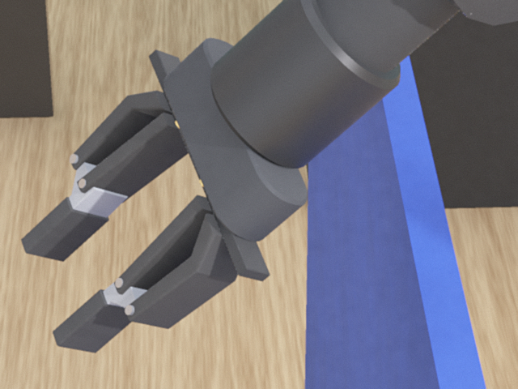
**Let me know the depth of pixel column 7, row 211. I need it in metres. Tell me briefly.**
The depth is 2.77 m.

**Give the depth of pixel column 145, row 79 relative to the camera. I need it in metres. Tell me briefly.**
Somewhere near 3.12 m.

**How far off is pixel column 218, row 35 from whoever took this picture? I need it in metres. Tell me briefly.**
About 3.26 m from the camera.

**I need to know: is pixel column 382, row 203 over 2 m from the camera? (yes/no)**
no

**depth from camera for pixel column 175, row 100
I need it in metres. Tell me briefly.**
0.84 m.

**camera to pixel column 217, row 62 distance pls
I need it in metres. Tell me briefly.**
Around 0.82 m.

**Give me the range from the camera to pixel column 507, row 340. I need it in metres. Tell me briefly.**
Around 2.50 m.

